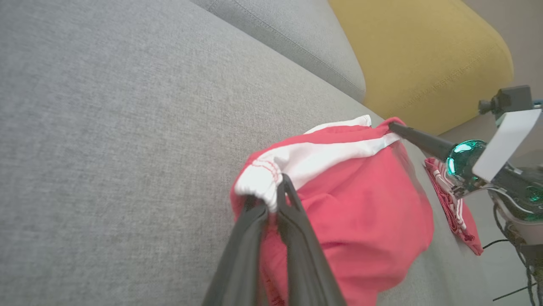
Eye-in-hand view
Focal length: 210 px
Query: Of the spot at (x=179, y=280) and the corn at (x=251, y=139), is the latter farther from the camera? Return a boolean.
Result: no corn visible
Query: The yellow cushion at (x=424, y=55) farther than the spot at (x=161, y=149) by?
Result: about 48.5 centimetres
